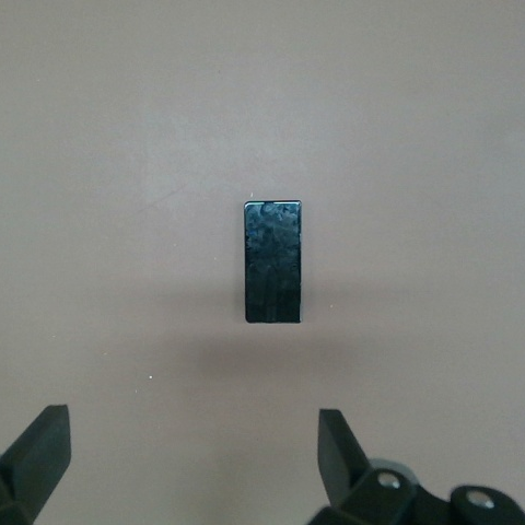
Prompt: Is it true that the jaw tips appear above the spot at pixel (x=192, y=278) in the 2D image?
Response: No.

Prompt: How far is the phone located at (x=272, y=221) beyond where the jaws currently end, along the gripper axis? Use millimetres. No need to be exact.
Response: 382mm.

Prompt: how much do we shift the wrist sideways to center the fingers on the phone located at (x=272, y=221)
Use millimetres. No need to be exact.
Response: 74mm right.

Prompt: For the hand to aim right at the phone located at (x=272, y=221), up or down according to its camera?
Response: Up.

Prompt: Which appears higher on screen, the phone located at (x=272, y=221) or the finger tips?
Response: The phone located at (x=272, y=221).

